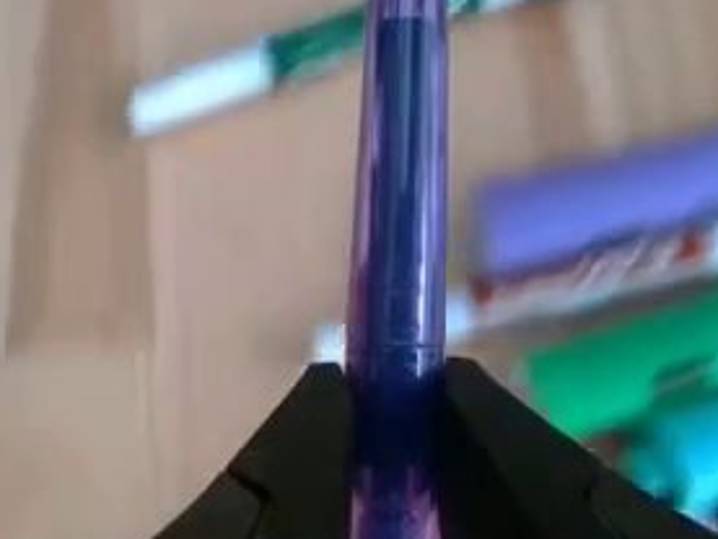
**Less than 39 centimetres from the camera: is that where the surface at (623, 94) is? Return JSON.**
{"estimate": true}

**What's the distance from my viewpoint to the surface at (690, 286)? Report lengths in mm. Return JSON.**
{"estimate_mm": 169}

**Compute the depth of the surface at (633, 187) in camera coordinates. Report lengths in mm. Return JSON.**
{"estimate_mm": 166}

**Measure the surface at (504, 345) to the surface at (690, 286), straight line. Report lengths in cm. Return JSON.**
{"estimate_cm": 3.9}

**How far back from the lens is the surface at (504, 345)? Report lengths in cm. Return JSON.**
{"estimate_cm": 16.8}

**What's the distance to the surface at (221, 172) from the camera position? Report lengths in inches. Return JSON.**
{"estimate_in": 7.0}

